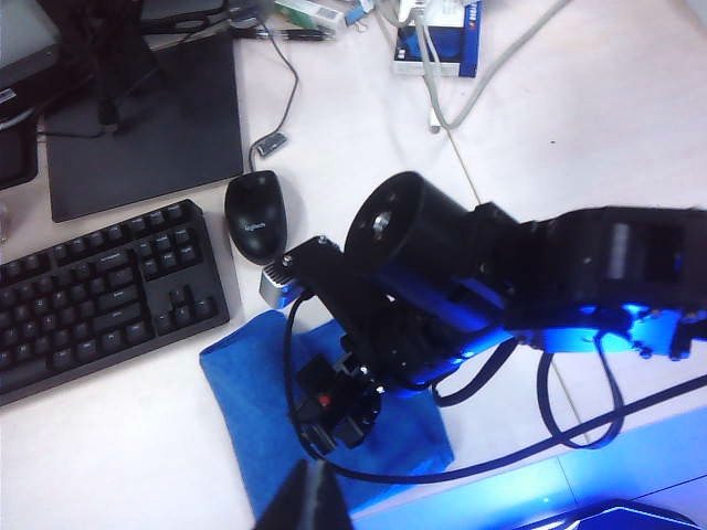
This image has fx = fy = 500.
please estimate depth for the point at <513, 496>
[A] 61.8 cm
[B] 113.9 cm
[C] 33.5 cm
[B]
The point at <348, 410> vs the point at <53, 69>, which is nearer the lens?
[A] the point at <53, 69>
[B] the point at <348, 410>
[B]
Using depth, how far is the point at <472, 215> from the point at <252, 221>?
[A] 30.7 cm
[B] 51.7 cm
[A]
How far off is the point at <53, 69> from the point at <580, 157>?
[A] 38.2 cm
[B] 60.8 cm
[B]
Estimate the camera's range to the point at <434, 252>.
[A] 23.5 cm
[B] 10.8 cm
[A]
